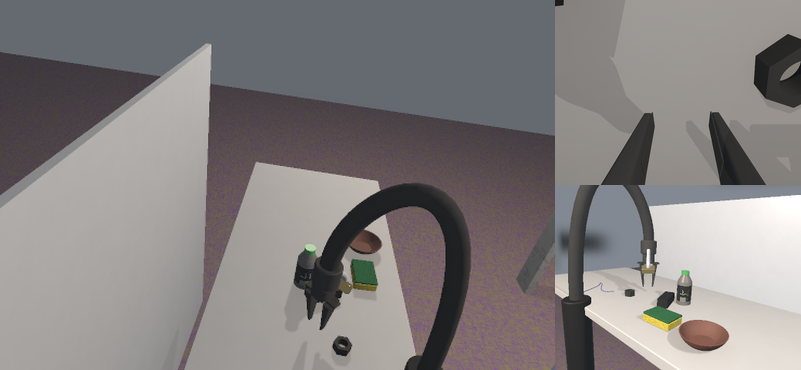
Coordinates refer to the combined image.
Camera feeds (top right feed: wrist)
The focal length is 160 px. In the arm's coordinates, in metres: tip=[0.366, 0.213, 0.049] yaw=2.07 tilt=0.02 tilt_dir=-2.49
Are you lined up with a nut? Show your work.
Nut: pixel (775, 69)
Spot straight below the gripper: (681, 90)
Error right in the picture ≈ 0.054 m
Error up in the picture ≈ 0.026 m
Picture right, in the arm's axes = (cos(yaw), sin(yaw)) = (cos(2.07), sin(2.07)) = (-0.479, 0.878)
Picture up, in the arm's axes = (-sin(yaw), cos(yaw)) = (-0.878, -0.479)
Move = error right * picture right + error up * picture up = 0.054 * (-0.479, 0.878) + 0.026 * (-0.878, -0.479) = (-0.049, 0.035) m
Target = tip + move = (0.366, 0.213) + (-0.049, 0.035) = (0.317, 0.248) m
Distance to move = sqrt((-0.049)^2 + 0.035^2) = 0.060 m
Lined up (within 0.02 m)? 0.060 >= 0.02, so no
